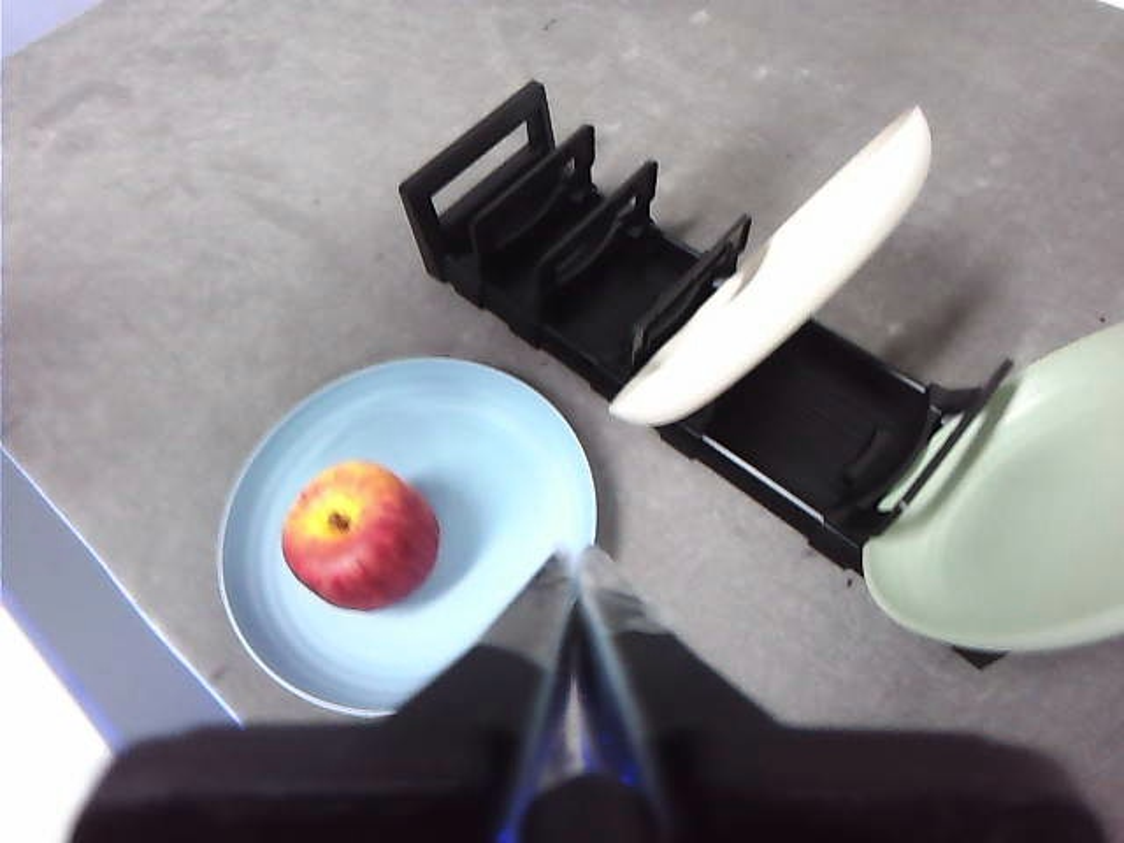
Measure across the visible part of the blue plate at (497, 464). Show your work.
Real size ≈ 19.7 cm
Edges: (245, 645), (537, 394)
Size in the image = √((537 − 245)² + (645 − 394)²) = 385 px
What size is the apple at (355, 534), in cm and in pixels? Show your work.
Real size ≈ 7.2 cm
Edges: (300, 493), (420, 582)
Size in the image = √((420 − 300)² + (582 − 493)²) = 149 px
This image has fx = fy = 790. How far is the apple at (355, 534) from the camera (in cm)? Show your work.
Distance from the camera = focal length × real size ÷ size in the image = 790 × 7.2 ÷ 149 = 38.2 cm
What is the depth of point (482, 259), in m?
0.477
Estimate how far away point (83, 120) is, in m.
0.616
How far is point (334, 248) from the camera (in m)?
0.542
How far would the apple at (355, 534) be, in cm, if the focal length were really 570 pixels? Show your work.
Distance from the camera = focal length × real size ÷ size in the image = 570 × 7.2 ÷ 149 = 27.5 cm
